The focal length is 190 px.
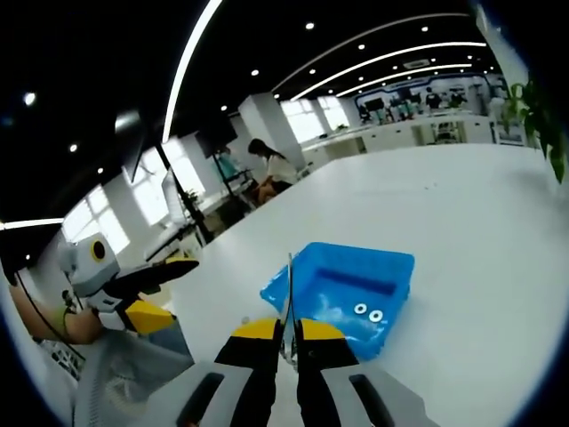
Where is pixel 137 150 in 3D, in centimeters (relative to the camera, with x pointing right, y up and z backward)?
(-62.1, 32.0, -54.4)

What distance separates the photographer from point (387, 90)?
3.69m

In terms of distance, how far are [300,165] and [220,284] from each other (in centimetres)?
220.0

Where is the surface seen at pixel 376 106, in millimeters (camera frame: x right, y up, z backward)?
(2590, 3524, -4143)

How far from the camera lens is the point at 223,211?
2.62 metres

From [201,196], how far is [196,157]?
988 millimetres

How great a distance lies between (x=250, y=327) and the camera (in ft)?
0.27

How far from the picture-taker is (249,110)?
3627 mm

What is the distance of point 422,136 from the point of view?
2280mm

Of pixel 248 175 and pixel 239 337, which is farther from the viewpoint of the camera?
pixel 248 175

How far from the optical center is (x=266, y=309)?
0.925ft

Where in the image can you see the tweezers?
(288, 289)

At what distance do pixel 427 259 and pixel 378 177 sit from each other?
43.5 centimetres

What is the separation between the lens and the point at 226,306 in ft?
1.07

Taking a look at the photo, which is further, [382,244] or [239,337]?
[382,244]

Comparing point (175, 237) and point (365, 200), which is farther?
point (175, 237)

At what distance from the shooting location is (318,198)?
630 millimetres

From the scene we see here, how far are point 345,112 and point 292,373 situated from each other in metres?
7.06
